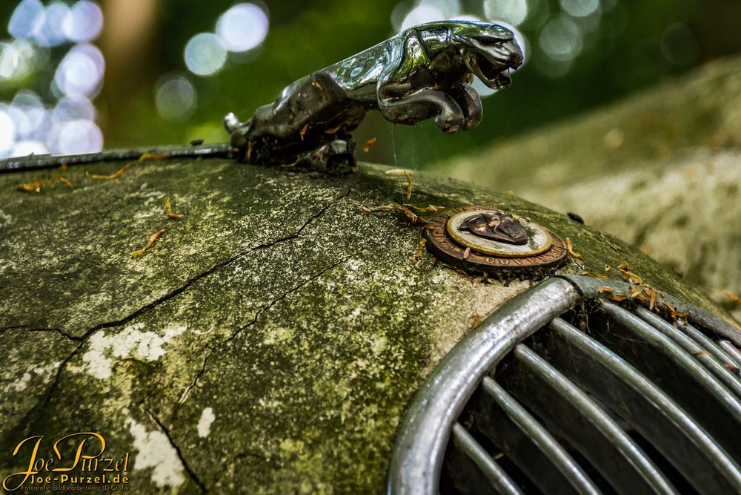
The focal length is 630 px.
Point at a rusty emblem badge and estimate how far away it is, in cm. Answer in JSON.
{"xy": [492, 240], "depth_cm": 28.6}
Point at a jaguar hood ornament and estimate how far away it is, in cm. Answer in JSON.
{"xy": [381, 87], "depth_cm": 30.3}
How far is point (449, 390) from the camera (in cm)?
23.1
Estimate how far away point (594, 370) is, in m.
0.243
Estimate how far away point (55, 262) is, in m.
0.307
